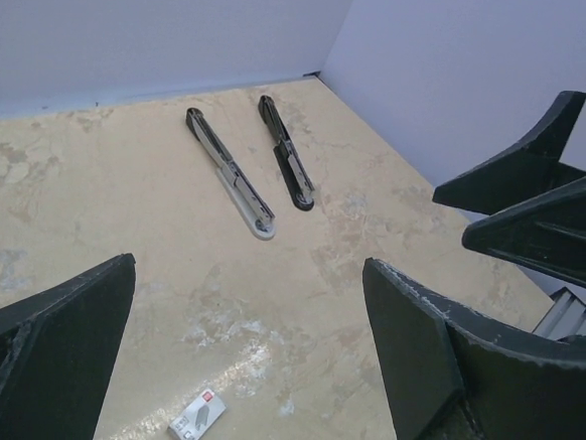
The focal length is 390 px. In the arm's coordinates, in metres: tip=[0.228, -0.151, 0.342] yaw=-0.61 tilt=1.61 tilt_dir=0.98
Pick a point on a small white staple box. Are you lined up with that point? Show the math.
Small white staple box: at (204, 410)
Where the gripper would land if it went straight down: below the picture
Offset right in the picture ≈ 0.035 m
Offset up in the picture ≈ 0.043 m
Picture right, in the arm's axes = (cos(yaw), sin(yaw)) = (cos(-0.61), sin(-0.61)) = (0.820, -0.573)
Picture up, in the arm's axes = (-sin(yaw), cos(yaw)) = (0.573, 0.820)
Move = offset right * picture right + offset up * picture up = 0.035 * (0.820, -0.573) + 0.043 * (0.573, 0.820) = (0.053, 0.015) m
New position = tip + move = (0.228, -0.151) + (0.053, 0.015) = (0.281, -0.136) m
Length of the move = sqrt(0.053^2 + 0.015^2) = 0.055 m
Lined up (within 0.02 m)? 0.055 >= 0.02, so no
